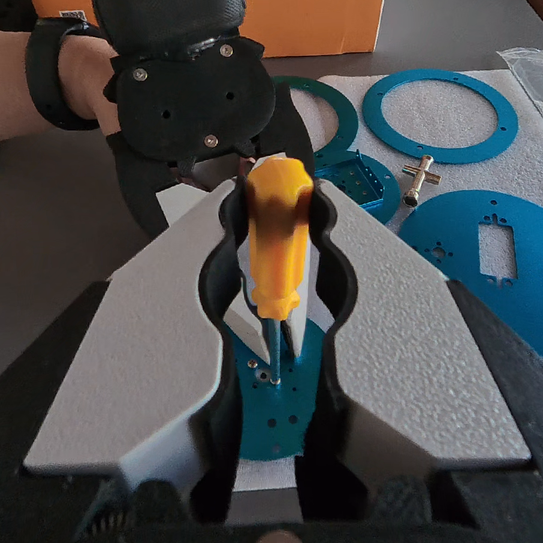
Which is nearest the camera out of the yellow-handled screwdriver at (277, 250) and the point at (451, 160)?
The yellow-handled screwdriver at (277, 250) is nearer the lens.
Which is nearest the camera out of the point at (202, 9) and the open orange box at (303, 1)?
The point at (202, 9) is nearer the lens.
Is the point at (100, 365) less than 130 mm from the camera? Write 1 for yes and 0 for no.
1
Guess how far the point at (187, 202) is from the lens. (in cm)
The depth is 22.3 cm.
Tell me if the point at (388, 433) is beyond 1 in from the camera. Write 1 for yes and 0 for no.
1
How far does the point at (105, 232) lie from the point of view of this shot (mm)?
Maybe 312 mm.
